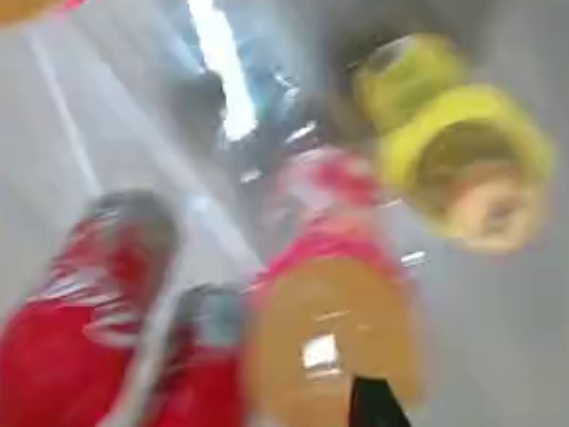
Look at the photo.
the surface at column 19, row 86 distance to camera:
48.1 cm
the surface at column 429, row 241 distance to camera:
51.8 cm
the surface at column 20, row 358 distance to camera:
22.7 cm
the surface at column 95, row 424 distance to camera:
24.0 cm
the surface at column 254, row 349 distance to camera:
26.3 cm
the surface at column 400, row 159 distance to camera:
31.3 cm
